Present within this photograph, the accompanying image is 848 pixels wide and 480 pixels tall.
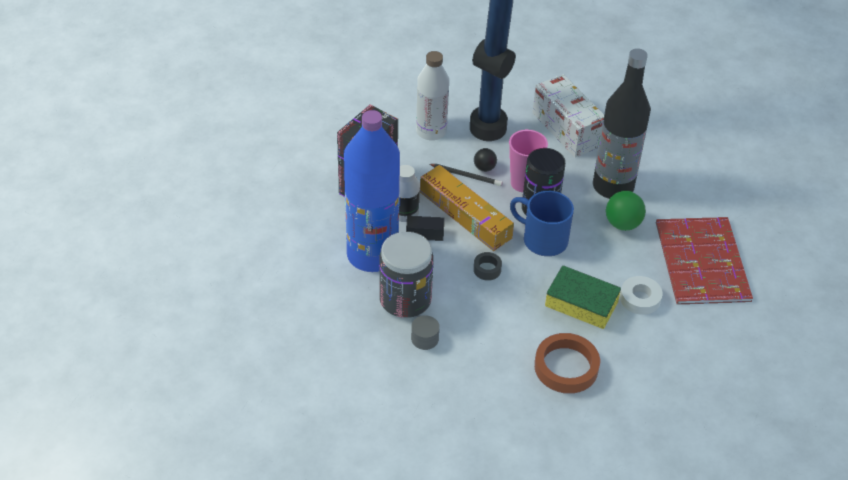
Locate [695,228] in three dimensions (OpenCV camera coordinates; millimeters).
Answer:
(472, -20, 2259)

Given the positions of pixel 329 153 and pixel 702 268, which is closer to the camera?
pixel 702 268

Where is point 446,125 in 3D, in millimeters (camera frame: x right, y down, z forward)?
(42, -212, 2403)

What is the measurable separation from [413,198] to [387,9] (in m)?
0.60

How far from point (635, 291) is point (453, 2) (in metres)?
0.83

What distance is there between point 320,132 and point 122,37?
0.48m

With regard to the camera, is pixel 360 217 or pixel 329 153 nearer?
pixel 360 217

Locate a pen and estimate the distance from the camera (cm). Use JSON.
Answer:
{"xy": [469, 175], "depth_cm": 233.5}

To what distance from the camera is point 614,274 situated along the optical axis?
2.19 m

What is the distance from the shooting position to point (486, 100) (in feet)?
7.71

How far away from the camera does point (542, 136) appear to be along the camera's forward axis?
2275mm

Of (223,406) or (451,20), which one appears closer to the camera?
(223,406)

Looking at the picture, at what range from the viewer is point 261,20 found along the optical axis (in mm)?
2630

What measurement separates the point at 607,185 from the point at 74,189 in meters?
0.94

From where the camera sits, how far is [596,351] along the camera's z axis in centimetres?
205.3

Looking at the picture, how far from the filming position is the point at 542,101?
2.41 m

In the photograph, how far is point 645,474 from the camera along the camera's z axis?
193.1 centimetres

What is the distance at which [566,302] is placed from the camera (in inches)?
83.12

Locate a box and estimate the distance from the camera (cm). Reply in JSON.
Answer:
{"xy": [568, 115], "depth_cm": 235.5}
